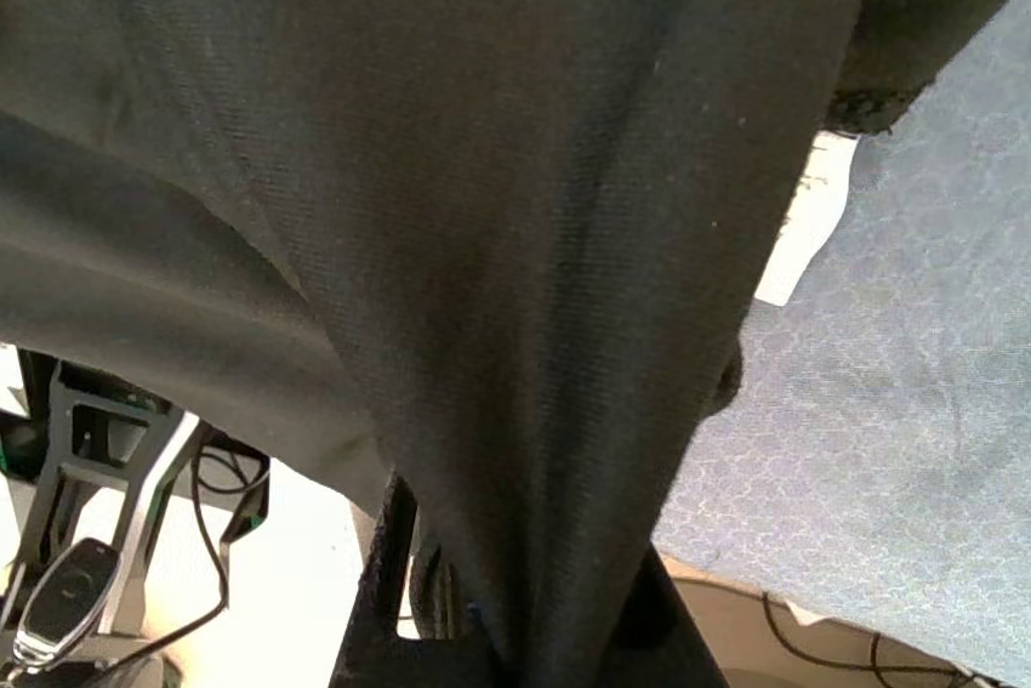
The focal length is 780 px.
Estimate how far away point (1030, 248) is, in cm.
14.7
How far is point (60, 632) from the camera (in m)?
0.346
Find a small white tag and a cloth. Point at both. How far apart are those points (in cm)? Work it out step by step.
Small white tag: pixel (818, 204), depth ≈ 15.4 cm
Cloth: pixel (936, 479), depth ≈ 18.1 cm
Offset in the image plane ≈ 7.1 cm
Depth offset = 18.1 - 15.4 = 2.7 cm
Straight-line distance = sqrt(offset in the image plane^2 + depth offset^2) = sqrt(7.1^2 + 2.7^2) = 7.6 cm
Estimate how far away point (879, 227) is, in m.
0.152
